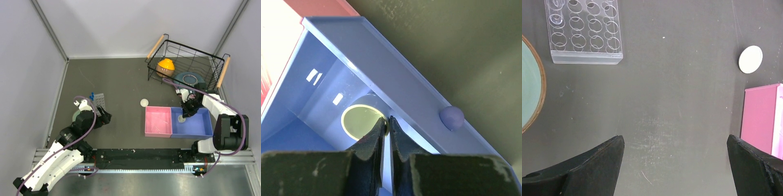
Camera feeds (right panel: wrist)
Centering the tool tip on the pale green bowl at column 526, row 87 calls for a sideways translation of 14.3 centimetres left.
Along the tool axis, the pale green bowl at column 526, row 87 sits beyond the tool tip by 5.4 centimetres.
